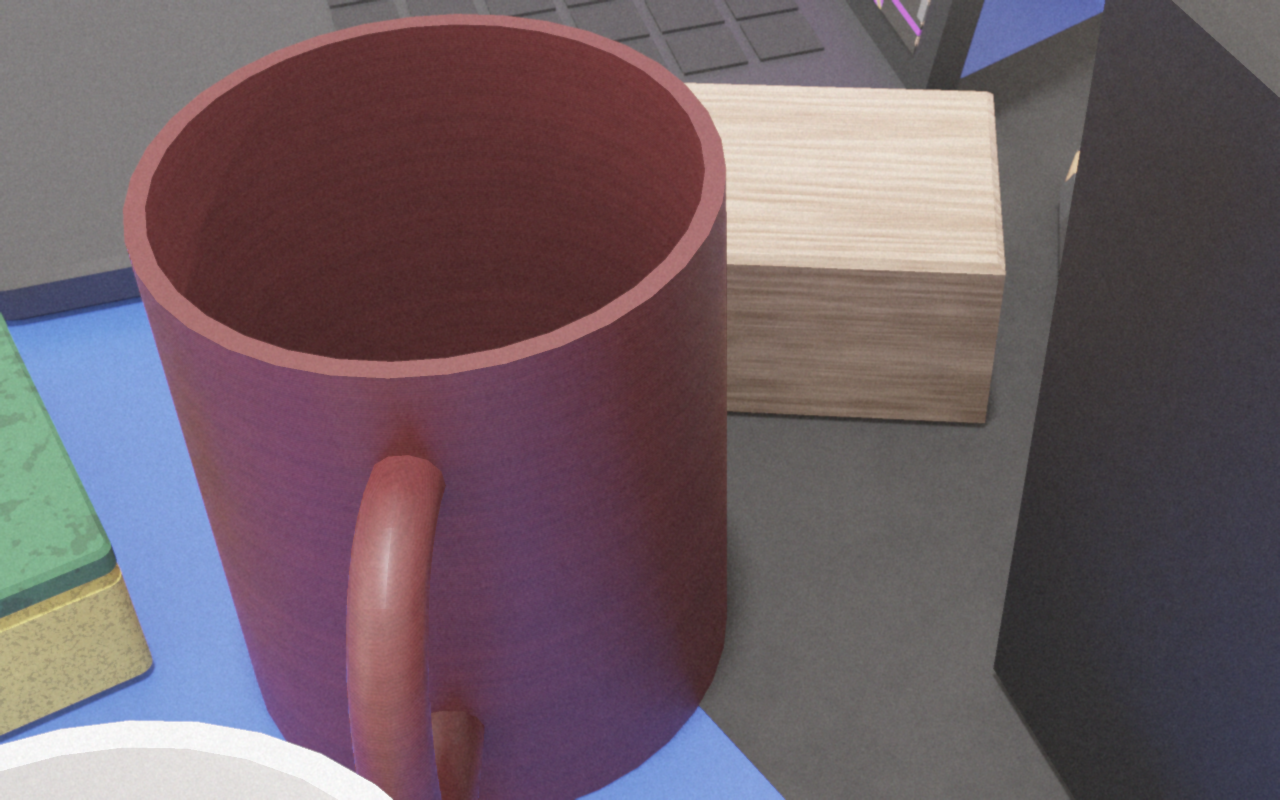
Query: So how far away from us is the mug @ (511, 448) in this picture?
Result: I'd estimate 9.0in.
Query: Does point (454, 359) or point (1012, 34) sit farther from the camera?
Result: Point (1012, 34) is more distant.
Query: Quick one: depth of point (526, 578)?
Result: Looks like 9.7in.
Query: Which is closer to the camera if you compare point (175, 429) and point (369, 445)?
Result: Point (369, 445) is closer to the camera.
